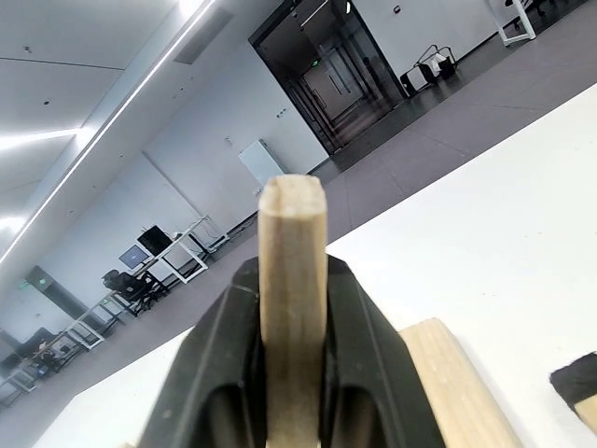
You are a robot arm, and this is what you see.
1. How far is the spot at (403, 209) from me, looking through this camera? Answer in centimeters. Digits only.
36.8
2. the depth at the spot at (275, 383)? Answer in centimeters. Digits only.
6.3
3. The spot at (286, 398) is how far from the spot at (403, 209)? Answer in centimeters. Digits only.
34.3
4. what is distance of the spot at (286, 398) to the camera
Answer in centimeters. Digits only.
6.4
